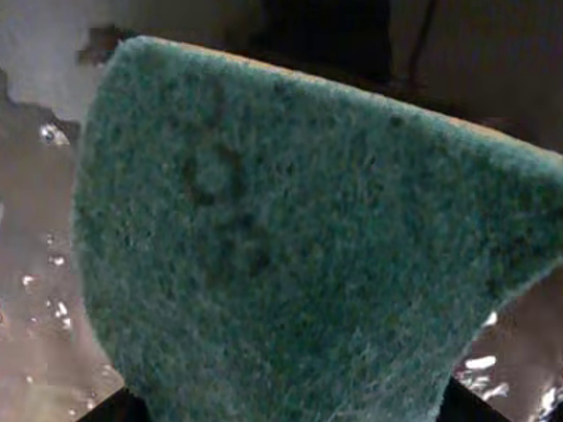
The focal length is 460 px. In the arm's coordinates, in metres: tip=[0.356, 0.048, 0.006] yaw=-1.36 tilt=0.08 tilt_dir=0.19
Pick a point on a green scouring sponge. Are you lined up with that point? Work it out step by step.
Green scouring sponge: at (316, 222)
Going straight down, the gripper lands at: (292, 356)
Error right in the image ≈ 0.003 m
Error up in the image ≈ 0.045 m
Image right, in the arm's axes = (cos(yaw), sin(yaw)) = (cos(-1.36), sin(-1.36)) = (0.209, -0.978)
Image up, in the arm's axes = (-sin(yaw), cos(yaw)) = (0.978, 0.209)
Move = error right × image right + error up × image up = 0.003 × (0.209, -0.978) + 0.045 × (0.978, 0.209) = (0.045, 0.006) m
Goal = tip + move = (0.356, 0.048) + (0.045, 0.006) = (0.401, 0.054) m
Length of the move = √(0.045² + 0.006²) = 0.045 m
Lined up (within 0.02 m)? 0.045 ≥ 0.02, so no
